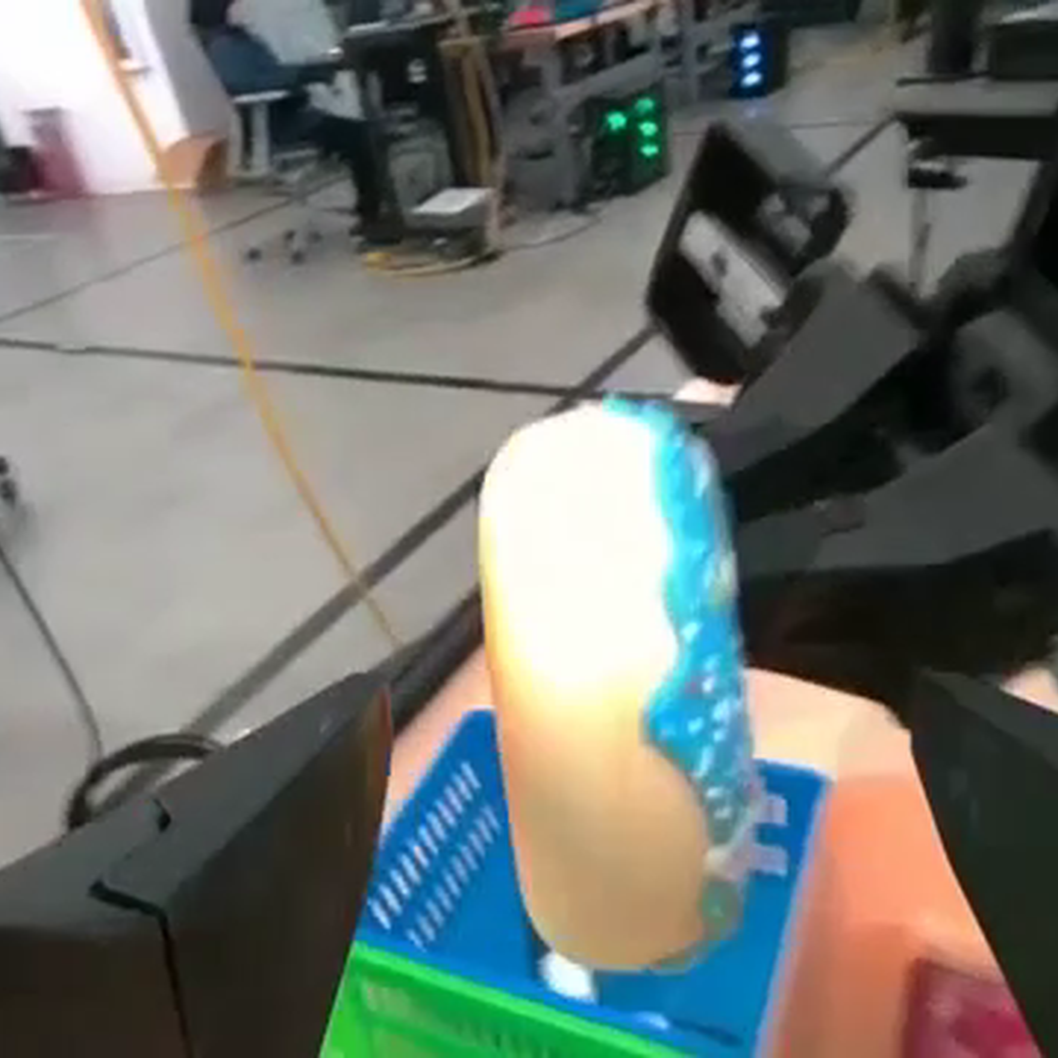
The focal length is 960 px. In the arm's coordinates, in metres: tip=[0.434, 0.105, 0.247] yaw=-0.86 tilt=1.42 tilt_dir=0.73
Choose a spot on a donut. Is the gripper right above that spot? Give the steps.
Donut: at (615, 721)
Where the gripper would land: (651, 704)
Gap right in the picture ≈ -0.004 m
Gap up in the picture ≈ -0.006 m
Picture right, in the arm's axes = (cos(yaw), sin(yaw)) = (cos(-0.86), sin(-0.86)) = (0.652, -0.758)
Picture up, in the arm's axes = (-sin(yaw), cos(yaw)) = (0.758, 0.652)
Move = gap right × picture right + gap up × picture up = -0.004 × (0.652, -0.758) + (-0.006) × (0.758, 0.652) = (-0.007, -0.001) m
Goal = tip + move = (0.434, 0.105) + (-0.007, -0.001) = (0.427, 0.104) m
Length of the move = √((-0.007)² + (-0.001)²) = 0.007 m
Lined up (within 0.02 m)? 0.007 < 0.02, so yes
